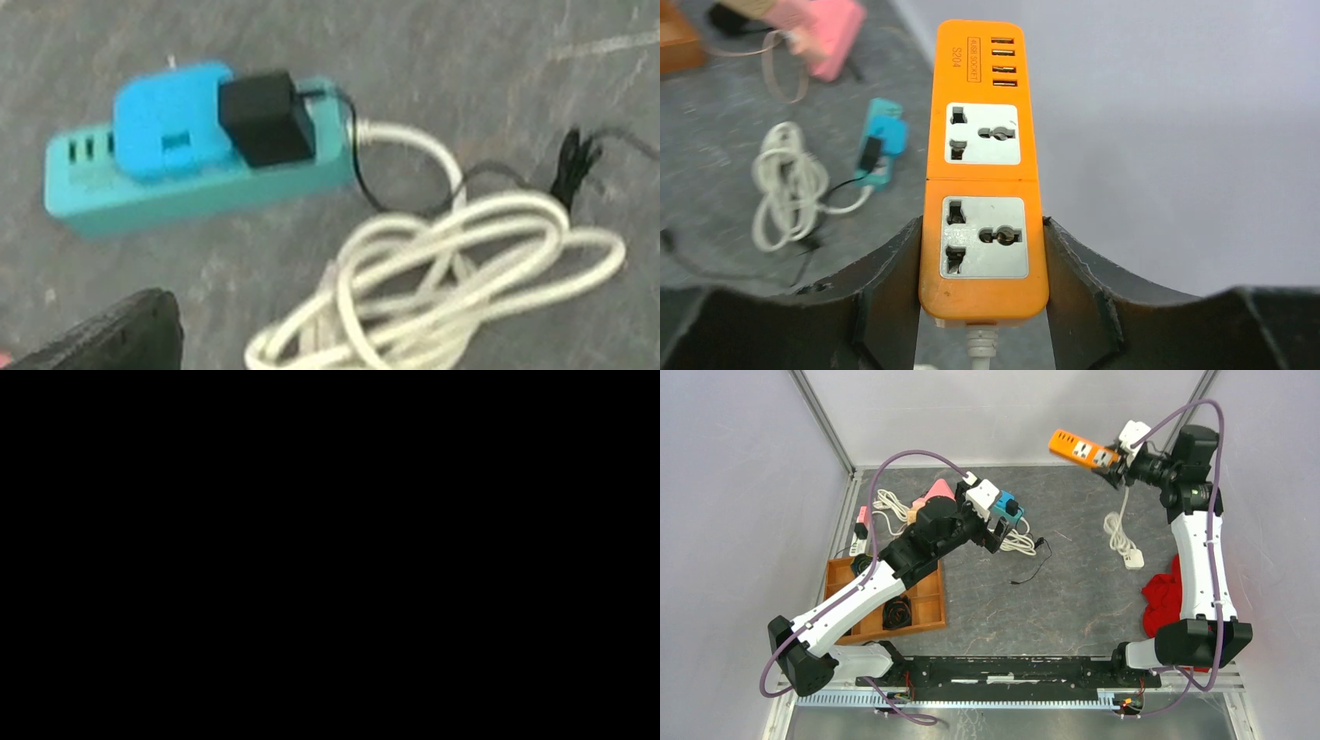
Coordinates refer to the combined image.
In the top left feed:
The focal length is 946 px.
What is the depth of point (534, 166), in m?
0.49
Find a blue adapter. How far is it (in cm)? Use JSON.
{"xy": [170, 118], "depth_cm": 47.5}
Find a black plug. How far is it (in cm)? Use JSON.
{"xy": [269, 118], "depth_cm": 43.3}
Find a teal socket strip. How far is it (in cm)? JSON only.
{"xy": [94, 179], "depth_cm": 48.5}
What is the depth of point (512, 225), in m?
0.45
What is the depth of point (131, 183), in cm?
48.1
